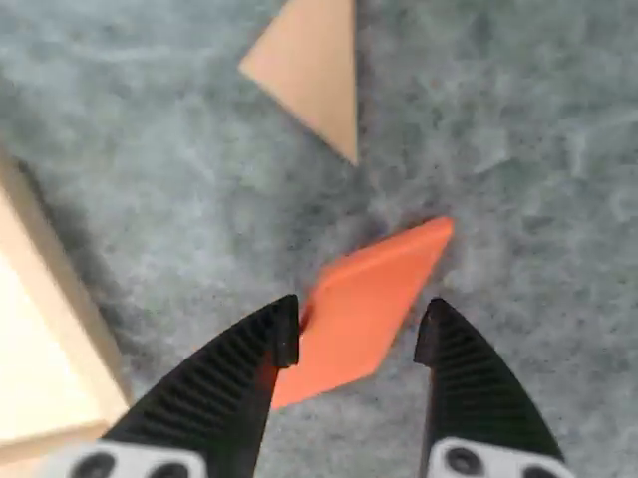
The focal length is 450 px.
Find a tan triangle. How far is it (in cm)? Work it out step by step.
Pixel: (308, 65)
Opposite edges: (257, 83), (355, 81)
Span in the image = sqrt((355 - 257)^2 + (83 - 81)^2) = 98 px
Real span ≈ 2.2 cm
Depth = focal length * real span / span in the image = 450 * 2.2 / 98 = 10.1 cm
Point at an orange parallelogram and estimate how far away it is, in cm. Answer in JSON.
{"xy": [364, 300], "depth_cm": 11.5}
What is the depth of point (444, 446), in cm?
7.4
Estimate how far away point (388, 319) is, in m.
0.119
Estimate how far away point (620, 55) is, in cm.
10.2
